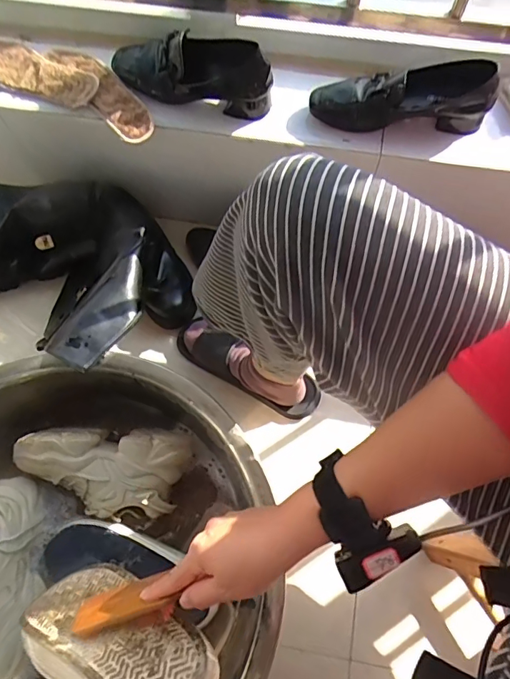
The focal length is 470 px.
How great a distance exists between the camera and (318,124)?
2.314ft

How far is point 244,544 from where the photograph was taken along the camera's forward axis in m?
0.378

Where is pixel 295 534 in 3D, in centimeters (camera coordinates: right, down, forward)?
(3.1, 15.2, 36.3)

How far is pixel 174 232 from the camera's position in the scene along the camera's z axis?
0.967m

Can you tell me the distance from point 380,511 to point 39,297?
30.60 inches

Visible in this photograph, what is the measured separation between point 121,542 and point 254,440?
0.261 meters

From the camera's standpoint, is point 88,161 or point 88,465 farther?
point 88,161

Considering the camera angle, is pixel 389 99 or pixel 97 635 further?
pixel 389 99

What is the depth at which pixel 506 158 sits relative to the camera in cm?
69.4

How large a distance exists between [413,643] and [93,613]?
49.4 cm

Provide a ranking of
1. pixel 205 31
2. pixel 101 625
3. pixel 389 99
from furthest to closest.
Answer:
pixel 205 31
pixel 389 99
pixel 101 625

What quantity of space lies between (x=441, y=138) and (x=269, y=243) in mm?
511

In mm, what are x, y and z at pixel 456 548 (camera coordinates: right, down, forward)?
(277, 288, 642)

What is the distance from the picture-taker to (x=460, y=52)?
70.3 centimetres

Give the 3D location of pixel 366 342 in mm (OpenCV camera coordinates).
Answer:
(85, 2, 357)

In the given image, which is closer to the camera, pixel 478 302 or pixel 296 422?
pixel 478 302

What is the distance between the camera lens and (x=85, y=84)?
2.392 feet

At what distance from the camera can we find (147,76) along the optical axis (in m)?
0.733

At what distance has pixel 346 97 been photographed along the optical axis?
27.36 inches

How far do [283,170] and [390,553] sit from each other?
30.8 cm

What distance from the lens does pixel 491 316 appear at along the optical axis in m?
0.349

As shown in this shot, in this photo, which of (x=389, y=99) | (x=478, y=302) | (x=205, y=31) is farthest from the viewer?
(x=205, y=31)

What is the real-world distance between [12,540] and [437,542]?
1.961ft
